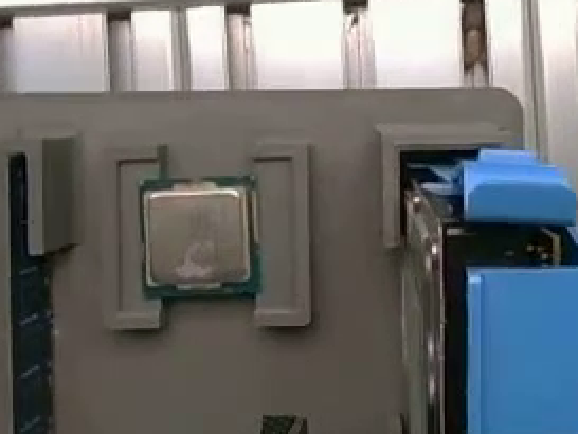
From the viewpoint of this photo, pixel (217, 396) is 11.4 inches away.
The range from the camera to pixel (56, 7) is 11.5 inches.
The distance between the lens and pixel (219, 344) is 11.4 inches.
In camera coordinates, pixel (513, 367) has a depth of 5.0 inches.
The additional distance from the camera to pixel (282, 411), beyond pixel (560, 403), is 6.4 inches.
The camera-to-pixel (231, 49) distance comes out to 11.4 inches.
